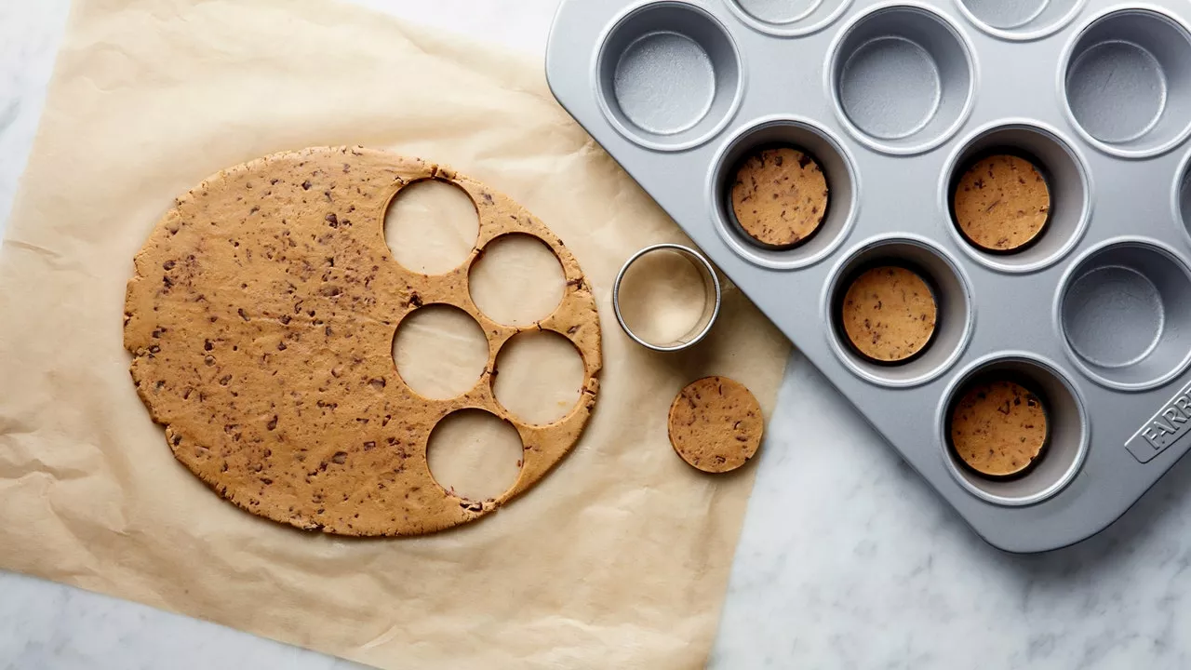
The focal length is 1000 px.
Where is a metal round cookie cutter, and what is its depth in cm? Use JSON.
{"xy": [707, 305], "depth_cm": 49.8}
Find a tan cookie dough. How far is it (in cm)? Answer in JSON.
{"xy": [320, 343], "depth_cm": 50.3}
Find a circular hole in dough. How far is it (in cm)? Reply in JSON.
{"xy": [439, 352], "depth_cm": 50.8}
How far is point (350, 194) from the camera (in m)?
0.506
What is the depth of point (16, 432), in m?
0.506
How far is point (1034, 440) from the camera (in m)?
0.492
